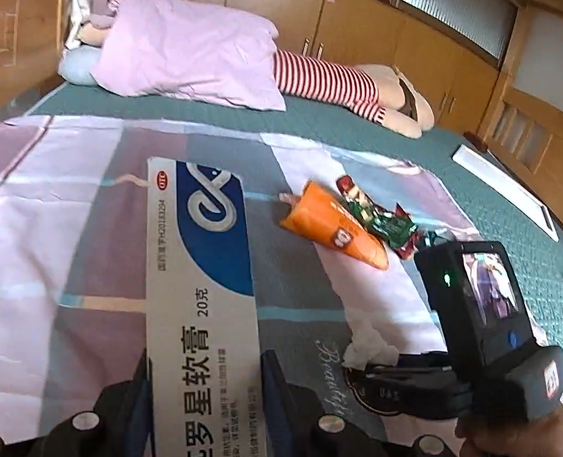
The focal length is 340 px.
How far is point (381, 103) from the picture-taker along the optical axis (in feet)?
3.609

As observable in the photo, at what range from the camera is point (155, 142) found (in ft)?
1.751

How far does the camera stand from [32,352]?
0.652 feet

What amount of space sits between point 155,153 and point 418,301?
17.13 inches

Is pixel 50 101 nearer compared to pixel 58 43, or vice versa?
pixel 50 101

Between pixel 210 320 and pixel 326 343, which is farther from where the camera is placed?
pixel 326 343

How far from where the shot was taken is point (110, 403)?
0.078 m

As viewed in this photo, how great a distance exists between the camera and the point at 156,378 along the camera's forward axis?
9.6cm

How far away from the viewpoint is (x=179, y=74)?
734 mm

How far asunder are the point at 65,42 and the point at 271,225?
888 millimetres

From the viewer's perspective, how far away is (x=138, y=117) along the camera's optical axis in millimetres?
618

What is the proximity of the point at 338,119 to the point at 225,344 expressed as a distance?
96.0cm

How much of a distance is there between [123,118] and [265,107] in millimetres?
362

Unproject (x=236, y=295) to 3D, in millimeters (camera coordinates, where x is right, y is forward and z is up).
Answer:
(-16, 122, -25)

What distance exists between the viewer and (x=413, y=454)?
0.223ft

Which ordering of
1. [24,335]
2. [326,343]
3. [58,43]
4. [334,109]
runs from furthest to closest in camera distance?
[334,109]
[58,43]
[326,343]
[24,335]

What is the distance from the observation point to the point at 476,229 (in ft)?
2.184

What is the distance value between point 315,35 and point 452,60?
723mm

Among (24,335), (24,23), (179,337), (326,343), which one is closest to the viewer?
(179,337)

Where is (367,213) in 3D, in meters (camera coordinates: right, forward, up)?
(0.121, 0.466, 0.022)

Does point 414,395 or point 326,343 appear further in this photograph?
point 326,343

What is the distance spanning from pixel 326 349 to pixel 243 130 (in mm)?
508

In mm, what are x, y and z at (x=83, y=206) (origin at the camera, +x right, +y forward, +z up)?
(-231, 356, 32)
